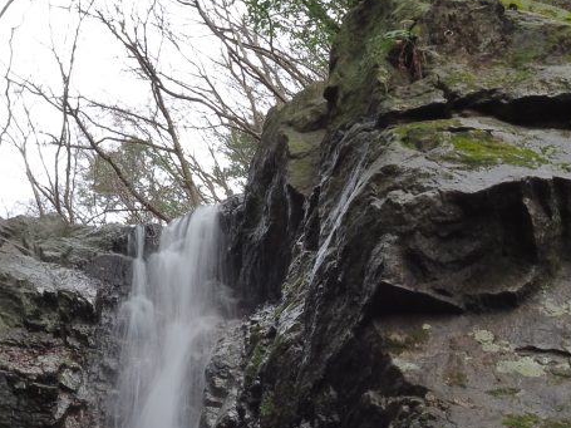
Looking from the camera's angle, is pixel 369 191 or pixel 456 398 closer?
pixel 456 398

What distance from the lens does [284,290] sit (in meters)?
7.22

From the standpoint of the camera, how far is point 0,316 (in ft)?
27.8

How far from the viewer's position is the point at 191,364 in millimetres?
8683

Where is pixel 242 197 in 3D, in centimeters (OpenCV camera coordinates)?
(-59, -21, 1050)

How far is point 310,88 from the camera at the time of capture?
31.4 feet

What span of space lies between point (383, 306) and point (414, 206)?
716 mm

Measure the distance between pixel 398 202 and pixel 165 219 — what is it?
13222 millimetres

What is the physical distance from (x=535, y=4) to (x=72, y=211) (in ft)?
57.6

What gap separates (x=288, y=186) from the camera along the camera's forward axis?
8.50 metres

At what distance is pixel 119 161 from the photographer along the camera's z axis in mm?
23252

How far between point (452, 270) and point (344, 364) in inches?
37.5

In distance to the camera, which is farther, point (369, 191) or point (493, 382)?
point (369, 191)

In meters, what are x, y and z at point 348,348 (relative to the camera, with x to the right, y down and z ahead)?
(0.40, 0.90, 5.38)

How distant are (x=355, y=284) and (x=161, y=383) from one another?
3873 mm

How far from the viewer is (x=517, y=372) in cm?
487

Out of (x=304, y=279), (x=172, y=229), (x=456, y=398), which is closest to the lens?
(x=456, y=398)

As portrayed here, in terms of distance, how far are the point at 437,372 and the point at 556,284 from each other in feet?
3.66

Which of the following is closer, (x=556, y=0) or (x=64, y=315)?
(x=64, y=315)

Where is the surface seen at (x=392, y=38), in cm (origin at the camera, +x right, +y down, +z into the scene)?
(96, -162, 753)

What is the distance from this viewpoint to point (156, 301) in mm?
10268

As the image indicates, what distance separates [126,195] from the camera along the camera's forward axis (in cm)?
2295

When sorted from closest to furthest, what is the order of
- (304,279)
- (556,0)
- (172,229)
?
(304,279)
(172,229)
(556,0)
